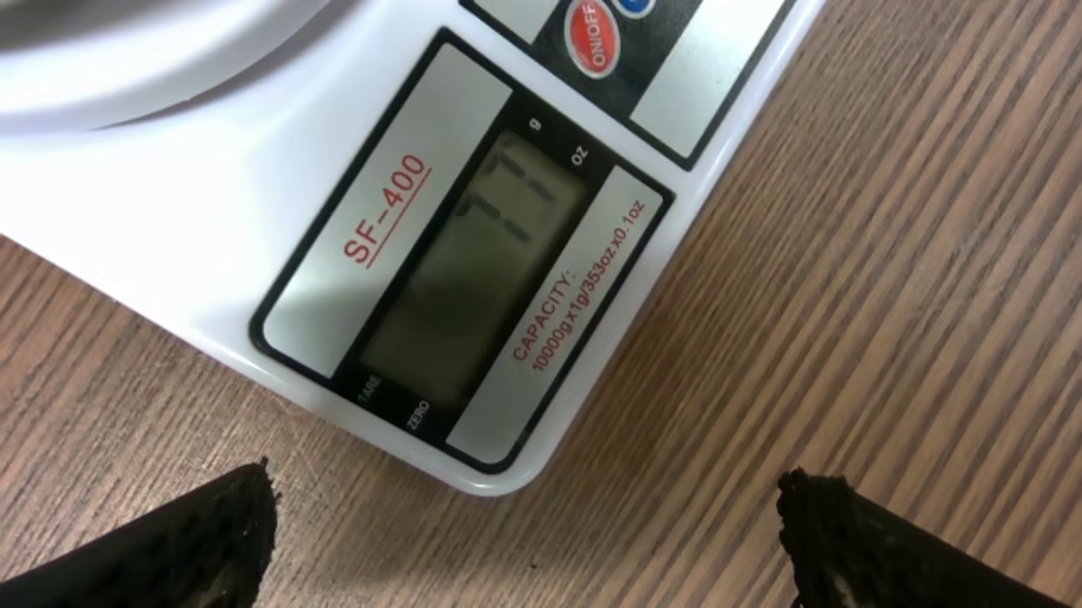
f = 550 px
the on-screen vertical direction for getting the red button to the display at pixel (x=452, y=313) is down
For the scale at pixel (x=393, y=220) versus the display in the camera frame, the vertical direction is up.
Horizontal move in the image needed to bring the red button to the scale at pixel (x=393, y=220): left.
